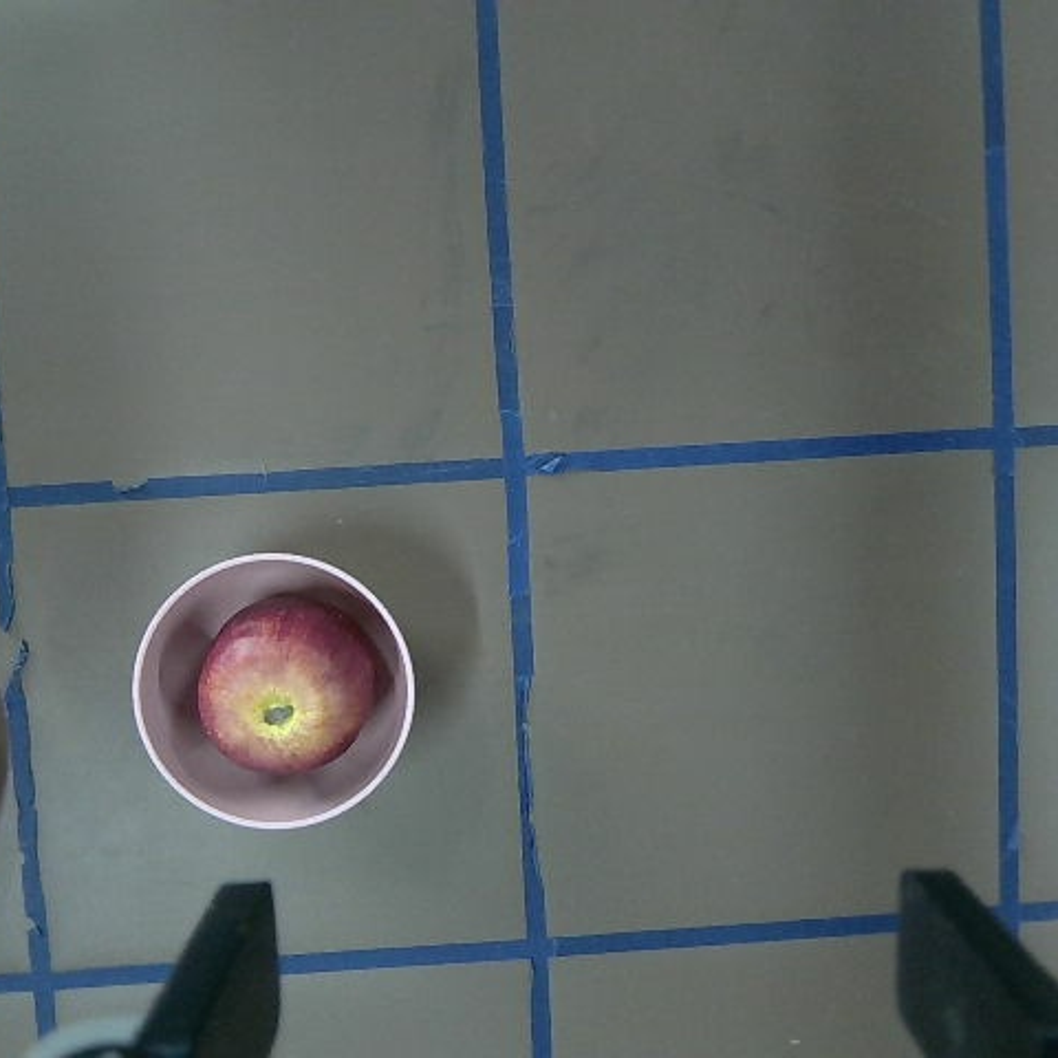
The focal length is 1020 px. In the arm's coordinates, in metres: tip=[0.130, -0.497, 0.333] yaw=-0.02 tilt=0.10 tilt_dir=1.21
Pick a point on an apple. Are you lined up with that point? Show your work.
Apple: at (287, 684)
Going straight down, the gripper lands at: (514, 644)
Gap right in the picture ≈ -0.097 m
Gap up in the picture ≈ -0.006 m
Picture right, in the arm's axes = (cos(yaw), sin(yaw)) = (cos(-0.02), sin(-0.02)) = (1.000, -0.020)
Picture up, in the arm's axes = (-sin(yaw), cos(yaw)) = (0.020, 1.000)
Move = gap right * picture right + gap up * picture up = -0.097 * (1.000, -0.020) + (-0.006) * (0.020, 1.000) = (-0.097, -0.004) m
Goal = tip + move = (0.130, -0.497) + (-0.097, -0.004) = (0.033, -0.501) m
Distance to move = sqrt((-0.097)^2 + (-0.004)^2) = 0.097 m
Lined up (within 0.02 m)? 0.097 >= 0.02, so no
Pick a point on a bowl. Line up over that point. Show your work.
Bowl: at (239, 794)
Going straight down, the gripper lands at: (514, 644)
Gap right in the picture ≈ -0.125 m
Gap up in the picture ≈ -0.060 m
Picture right, in the arm's axes = (cos(yaw), sin(yaw)) = (cos(-0.02), sin(-0.02)) = (1.000, -0.020)
Picture up, in the arm's axes = (-sin(yaw), cos(yaw)) = (0.020, 1.000)
Move = gap right * picture right + gap up * picture up = -0.125 * (1.000, -0.020) + (-0.060) * (0.020, 1.000) = (-0.126, -0.057) m
Goal = tip + move = (0.130, -0.497) + (-0.126, -0.057) = (0.004, -0.554) m
Distance to move = sqrt((-0.126)^2 + (-0.057)^2) = 0.138 m
Lined up before the move (within 0.02 m)? 0.138 >= 0.02, so no
